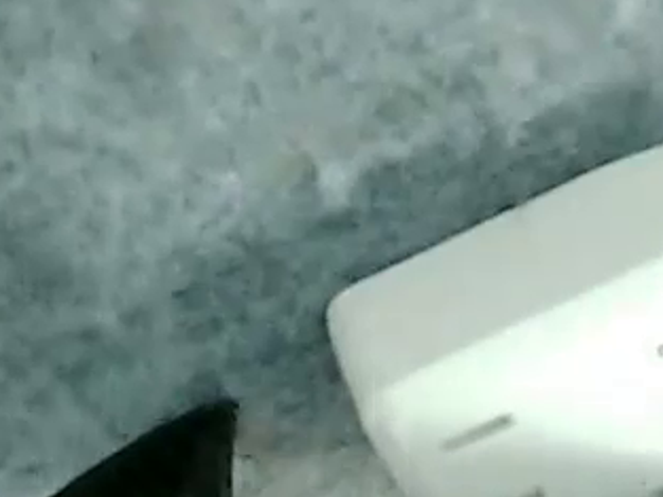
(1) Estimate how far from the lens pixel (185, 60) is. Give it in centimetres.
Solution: About 8.9 centimetres from the camera.
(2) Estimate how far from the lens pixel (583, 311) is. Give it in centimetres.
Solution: About 9.2 centimetres from the camera.
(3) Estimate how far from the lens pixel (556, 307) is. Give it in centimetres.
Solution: About 9.2 centimetres from the camera.
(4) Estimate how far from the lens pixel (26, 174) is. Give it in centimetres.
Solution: About 9.3 centimetres from the camera.
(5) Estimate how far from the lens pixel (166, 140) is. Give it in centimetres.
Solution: About 9.3 centimetres from the camera.
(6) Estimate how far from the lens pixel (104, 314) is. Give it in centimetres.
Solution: About 10.3 centimetres from the camera.
